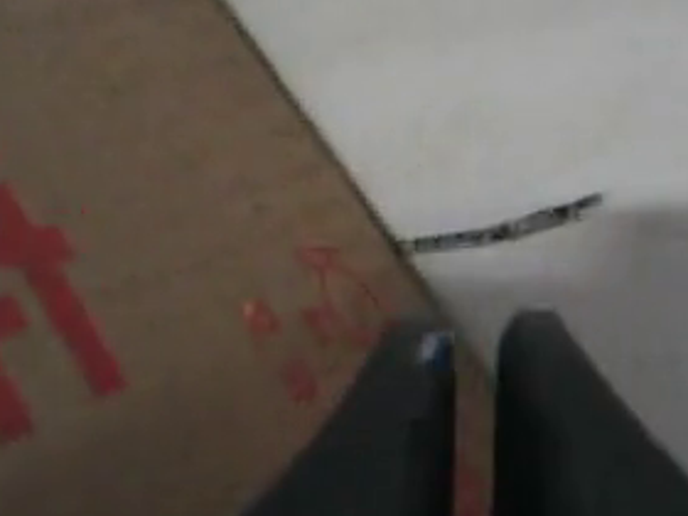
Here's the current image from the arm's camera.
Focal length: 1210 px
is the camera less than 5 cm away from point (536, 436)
No.
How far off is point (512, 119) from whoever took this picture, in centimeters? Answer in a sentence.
The distance from the camera to point (512, 119) is 16.1 cm.
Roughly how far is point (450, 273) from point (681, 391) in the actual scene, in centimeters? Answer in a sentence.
A string stretched from point (450, 273) to point (681, 391) would measure 3.7 cm.
